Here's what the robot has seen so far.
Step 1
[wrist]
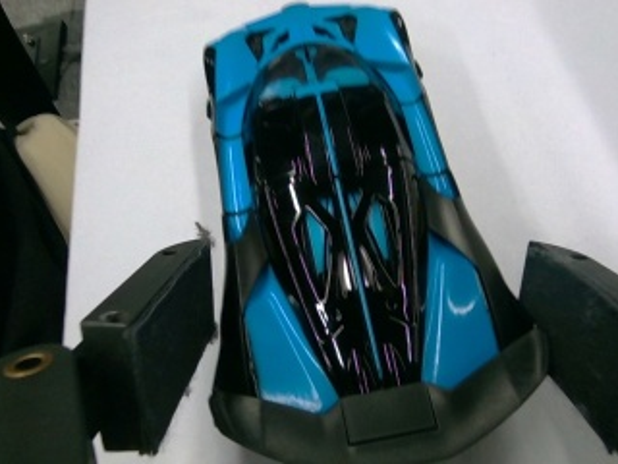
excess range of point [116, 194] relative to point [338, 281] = 6.1cm
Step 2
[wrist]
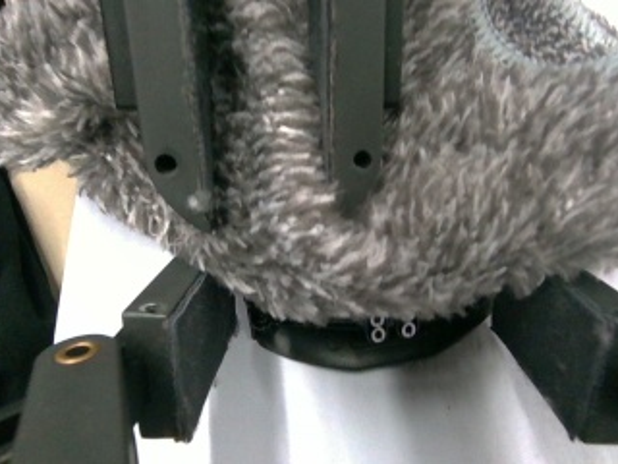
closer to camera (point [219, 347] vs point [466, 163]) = point [466, 163]
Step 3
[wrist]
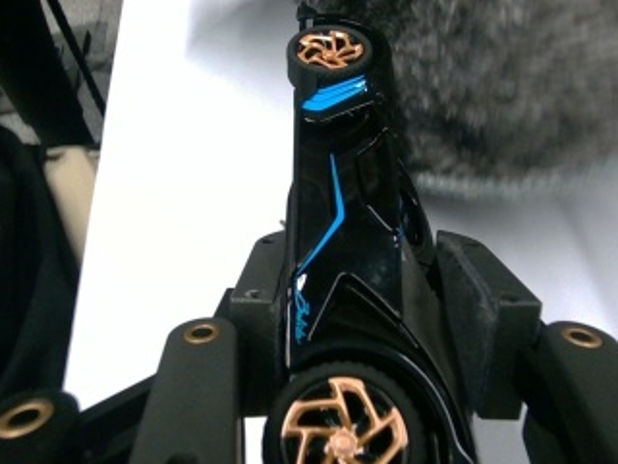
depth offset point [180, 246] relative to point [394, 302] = 8.8cm
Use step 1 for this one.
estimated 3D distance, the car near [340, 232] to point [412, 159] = 2.6cm
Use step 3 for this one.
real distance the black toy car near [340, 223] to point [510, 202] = 10.6cm
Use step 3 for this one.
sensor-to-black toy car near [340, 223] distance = 8.0cm
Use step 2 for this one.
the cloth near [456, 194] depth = 6.4cm
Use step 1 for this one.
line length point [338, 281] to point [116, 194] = 9.8cm
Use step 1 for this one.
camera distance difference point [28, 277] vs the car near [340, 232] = 12.9cm
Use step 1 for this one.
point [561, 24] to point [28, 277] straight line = 26.9cm
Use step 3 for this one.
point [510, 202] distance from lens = 15.8cm
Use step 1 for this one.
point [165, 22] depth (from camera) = 18.3cm
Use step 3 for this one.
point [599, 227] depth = 15.0cm
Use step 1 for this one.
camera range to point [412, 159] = 9.8cm
